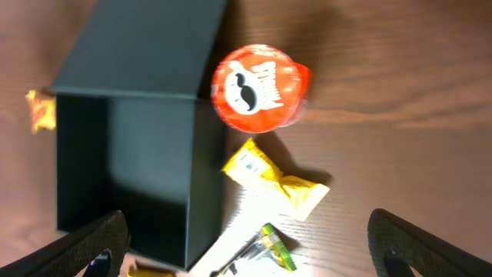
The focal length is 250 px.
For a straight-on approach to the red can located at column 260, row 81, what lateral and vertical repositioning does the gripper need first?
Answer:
0.012 m right / 0.029 m up
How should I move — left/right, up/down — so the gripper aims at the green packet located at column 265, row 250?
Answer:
0.025 m right / 0.172 m down
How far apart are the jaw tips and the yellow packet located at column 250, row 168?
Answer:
approx. 0.184 m
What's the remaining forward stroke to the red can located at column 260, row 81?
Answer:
approx. 0.128 m
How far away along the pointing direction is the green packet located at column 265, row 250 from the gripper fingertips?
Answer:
approx. 0.140 m
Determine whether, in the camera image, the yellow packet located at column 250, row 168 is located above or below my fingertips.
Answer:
above
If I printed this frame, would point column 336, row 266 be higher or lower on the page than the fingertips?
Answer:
lower
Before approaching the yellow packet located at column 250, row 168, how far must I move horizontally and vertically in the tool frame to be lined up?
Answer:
0.006 m right / 0.077 m down
